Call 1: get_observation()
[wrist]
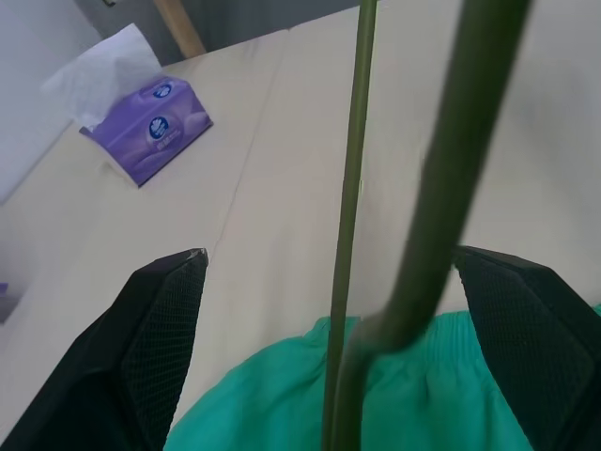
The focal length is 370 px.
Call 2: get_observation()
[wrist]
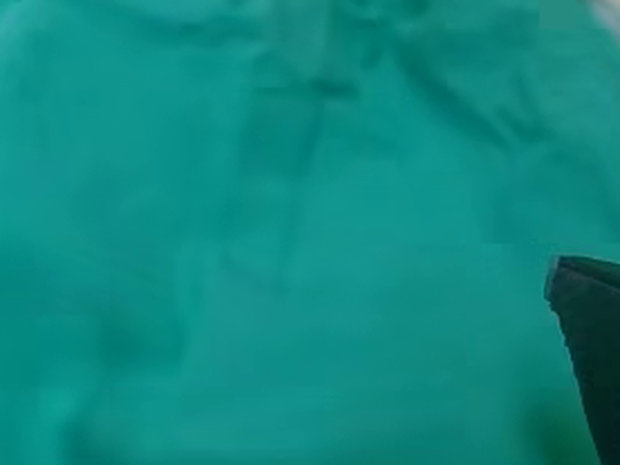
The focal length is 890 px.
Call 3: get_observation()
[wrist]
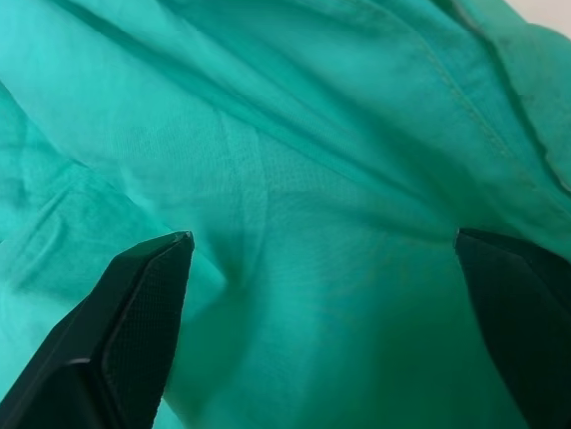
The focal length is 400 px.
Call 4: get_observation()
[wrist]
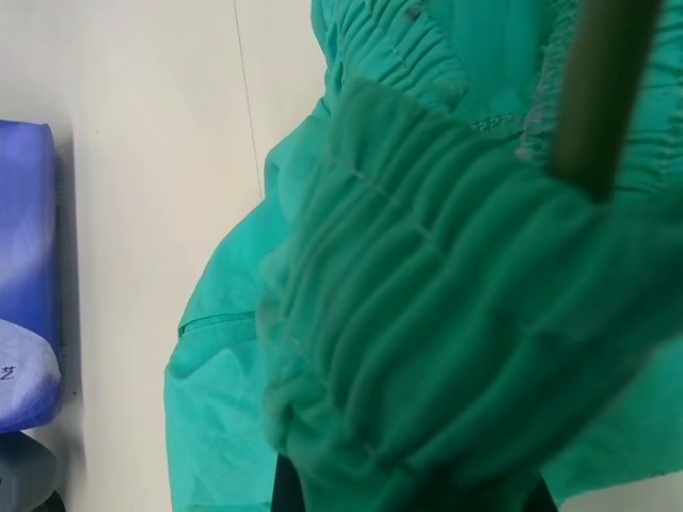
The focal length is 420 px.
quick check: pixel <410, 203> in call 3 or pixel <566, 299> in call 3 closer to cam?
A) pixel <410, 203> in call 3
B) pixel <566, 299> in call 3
B

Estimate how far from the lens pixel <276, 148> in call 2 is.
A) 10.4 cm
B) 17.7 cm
B

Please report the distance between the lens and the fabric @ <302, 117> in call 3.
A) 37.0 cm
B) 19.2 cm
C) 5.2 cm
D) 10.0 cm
D

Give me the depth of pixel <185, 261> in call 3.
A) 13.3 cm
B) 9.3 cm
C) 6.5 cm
B

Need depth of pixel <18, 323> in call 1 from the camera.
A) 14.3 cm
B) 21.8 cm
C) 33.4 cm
C

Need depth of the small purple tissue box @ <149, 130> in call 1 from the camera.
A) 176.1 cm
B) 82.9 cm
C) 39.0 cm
C

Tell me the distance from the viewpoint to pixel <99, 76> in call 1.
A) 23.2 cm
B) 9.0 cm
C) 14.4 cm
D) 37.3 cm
D

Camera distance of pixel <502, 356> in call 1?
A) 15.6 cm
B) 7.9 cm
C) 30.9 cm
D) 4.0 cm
B

